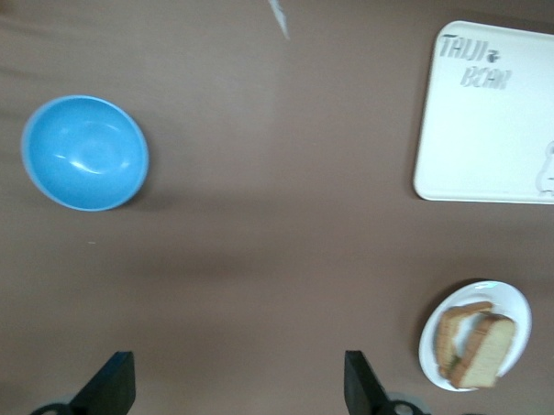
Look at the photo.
Operator: What left-right and up-down translation of the end effector aligns it with the blue bowl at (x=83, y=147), leaving depth alone?
Robot: 0.217 m left / 0.134 m up
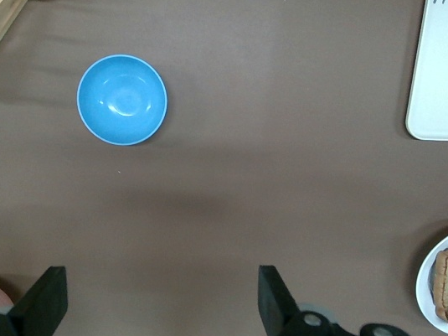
Operator: What left-right and up-down translation of the end effector aligns it with the blue bowl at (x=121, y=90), leaving depth alone?
Robot: 0.091 m left / 0.124 m up
